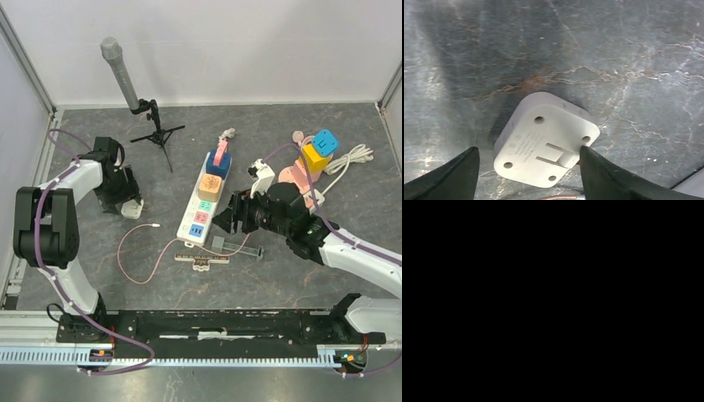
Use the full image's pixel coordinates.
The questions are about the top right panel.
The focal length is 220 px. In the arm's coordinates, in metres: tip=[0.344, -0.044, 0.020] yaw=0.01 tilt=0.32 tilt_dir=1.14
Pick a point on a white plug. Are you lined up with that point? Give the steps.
White plug: at (543, 136)
Spot straight below the gripper: (528, 152)
Gap right in the picture ~ 0.009 m
Gap up in the picture ~ 0.016 m
Picture right, in the arm's axes = (cos(yaw), sin(yaw)) = (cos(0.01), sin(0.01)) = (1.000, 0.010)
Picture up, in the arm's axes = (-sin(yaw), cos(yaw)) = (-0.010, 1.000)
Move = gap right * picture right + gap up * picture up = 0.009 * (1.000, 0.010) + 0.016 * (-0.010, 1.000) = (0.009, 0.016) m
Goal = tip + move = (0.344, -0.044) + (0.009, 0.016) = (0.353, -0.028) m
Distance to move = sqrt(0.009**2 + 0.016**2) = 0.018 m
Lined up (within 0.02 m)? 0.018 < 0.02, so yes
